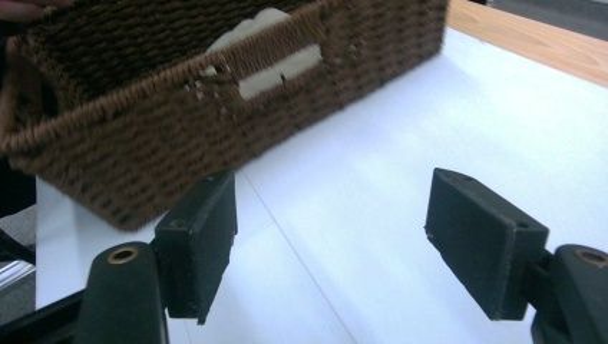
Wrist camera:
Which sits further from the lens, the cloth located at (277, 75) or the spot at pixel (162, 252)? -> the cloth located at (277, 75)
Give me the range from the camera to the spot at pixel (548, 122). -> 26.0 cm
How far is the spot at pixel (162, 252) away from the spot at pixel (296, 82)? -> 22.2 cm
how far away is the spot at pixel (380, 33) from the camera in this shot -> 28.0 cm
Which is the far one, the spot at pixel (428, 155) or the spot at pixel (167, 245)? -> the spot at pixel (428, 155)
